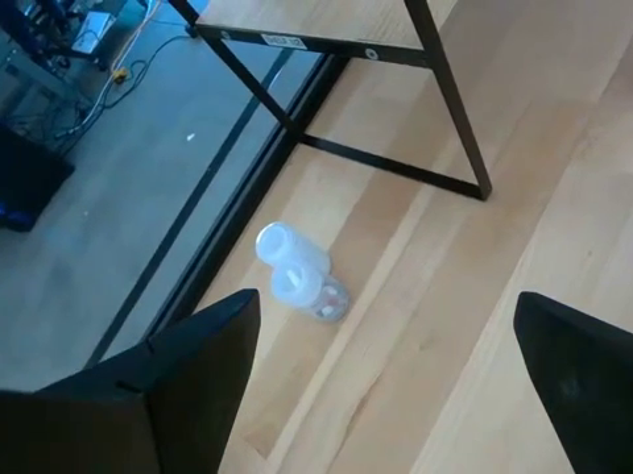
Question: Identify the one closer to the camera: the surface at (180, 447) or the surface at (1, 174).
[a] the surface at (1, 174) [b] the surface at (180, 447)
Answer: [b]

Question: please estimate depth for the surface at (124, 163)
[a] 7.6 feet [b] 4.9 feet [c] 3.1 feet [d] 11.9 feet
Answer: [a]

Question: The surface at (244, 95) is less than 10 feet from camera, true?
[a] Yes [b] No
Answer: [a]

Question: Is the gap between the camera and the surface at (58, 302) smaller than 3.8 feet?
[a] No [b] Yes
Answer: [a]

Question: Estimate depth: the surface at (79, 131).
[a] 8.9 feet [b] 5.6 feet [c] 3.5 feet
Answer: [a]

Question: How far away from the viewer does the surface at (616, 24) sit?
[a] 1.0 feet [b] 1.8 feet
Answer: [a]

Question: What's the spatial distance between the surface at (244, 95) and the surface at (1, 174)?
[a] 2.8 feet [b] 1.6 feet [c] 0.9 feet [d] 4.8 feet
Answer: [d]

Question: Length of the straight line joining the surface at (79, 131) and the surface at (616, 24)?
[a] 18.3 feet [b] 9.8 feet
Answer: [b]

